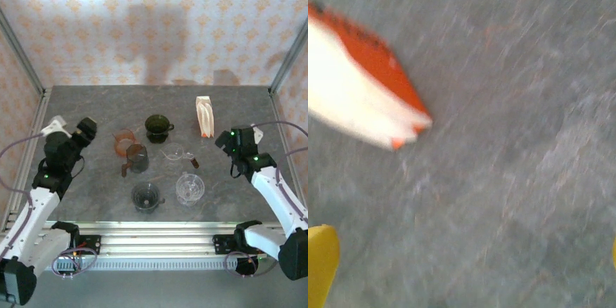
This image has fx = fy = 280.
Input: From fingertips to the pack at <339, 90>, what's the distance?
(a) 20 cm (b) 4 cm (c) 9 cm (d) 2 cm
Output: (a)
